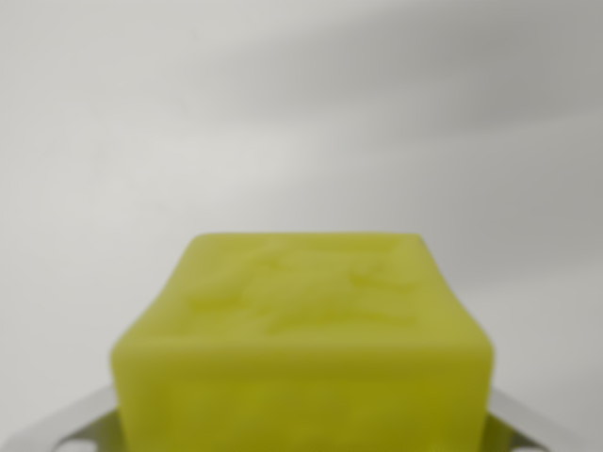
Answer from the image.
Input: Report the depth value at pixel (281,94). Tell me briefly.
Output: Approximately 13.3 inches.
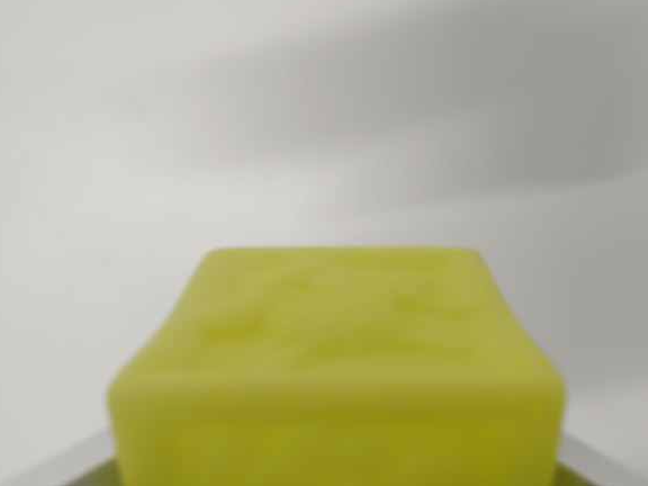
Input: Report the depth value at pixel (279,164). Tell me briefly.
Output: Approximately 10.3 inches.
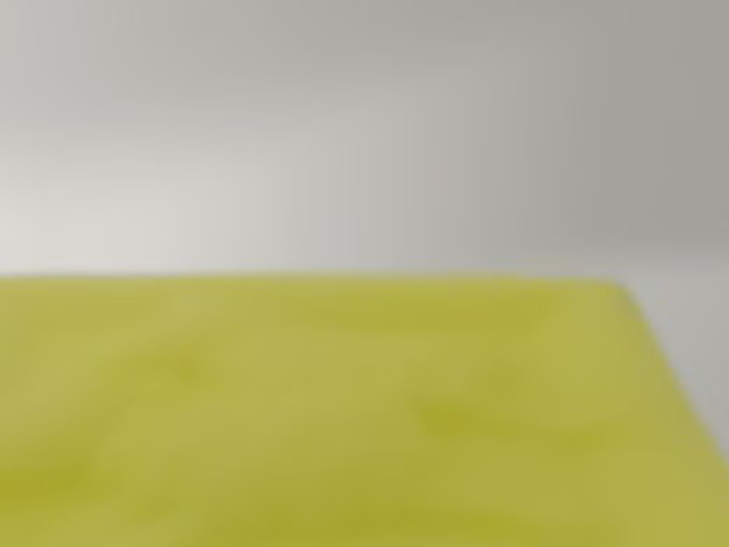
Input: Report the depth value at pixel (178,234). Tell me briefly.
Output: Approximately 8.7 inches.
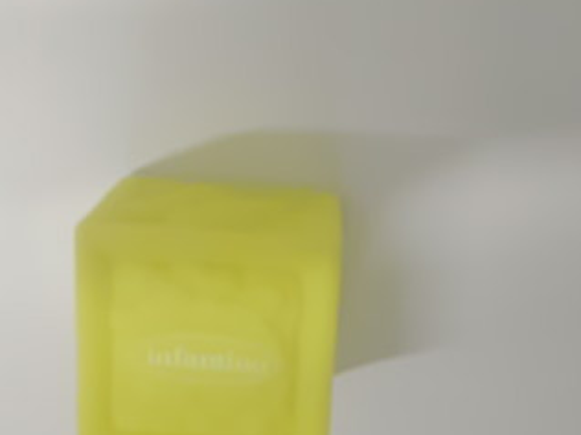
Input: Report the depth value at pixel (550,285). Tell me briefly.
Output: Approximately 9.6 inches.
